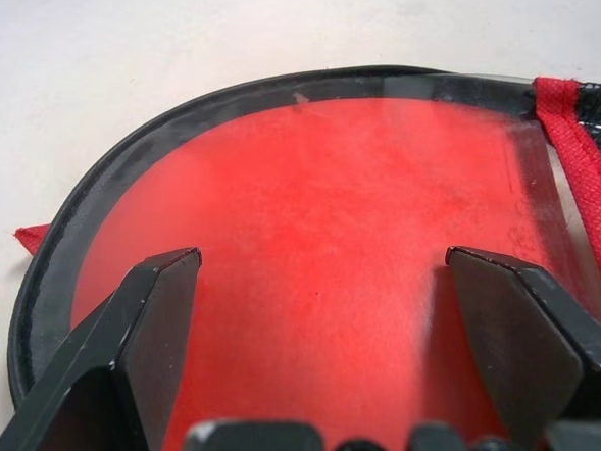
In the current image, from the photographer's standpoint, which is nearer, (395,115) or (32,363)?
(32,363)

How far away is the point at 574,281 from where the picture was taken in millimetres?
102

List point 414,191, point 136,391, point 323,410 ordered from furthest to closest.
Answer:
point 414,191 → point 323,410 → point 136,391

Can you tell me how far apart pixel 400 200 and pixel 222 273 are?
0.189 ft

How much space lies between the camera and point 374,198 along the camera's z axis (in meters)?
0.13

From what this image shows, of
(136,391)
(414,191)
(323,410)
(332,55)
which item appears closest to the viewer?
(136,391)

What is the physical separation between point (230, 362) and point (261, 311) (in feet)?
0.05

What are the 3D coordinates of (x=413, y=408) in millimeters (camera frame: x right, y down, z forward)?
(25, 40, 87)

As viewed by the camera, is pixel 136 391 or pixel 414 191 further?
pixel 414 191

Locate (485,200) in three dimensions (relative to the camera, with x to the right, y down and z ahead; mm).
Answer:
(55, -7, 121)

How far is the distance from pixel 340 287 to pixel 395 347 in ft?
0.07

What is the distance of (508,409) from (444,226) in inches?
2.15

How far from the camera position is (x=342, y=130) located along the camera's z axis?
0.15 metres

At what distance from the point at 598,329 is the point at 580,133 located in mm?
95

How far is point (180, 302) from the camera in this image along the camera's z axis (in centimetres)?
8.6

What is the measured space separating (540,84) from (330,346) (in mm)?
122

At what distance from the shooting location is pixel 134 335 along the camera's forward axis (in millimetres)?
62

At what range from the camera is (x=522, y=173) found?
126 millimetres

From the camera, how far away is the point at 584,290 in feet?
0.33

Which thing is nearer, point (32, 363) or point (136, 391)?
point (136, 391)

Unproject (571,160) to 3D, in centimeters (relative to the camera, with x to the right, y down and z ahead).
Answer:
(8.3, -2.0, 12.3)

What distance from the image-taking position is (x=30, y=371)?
3.73 inches

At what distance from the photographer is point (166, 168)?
0.14 m
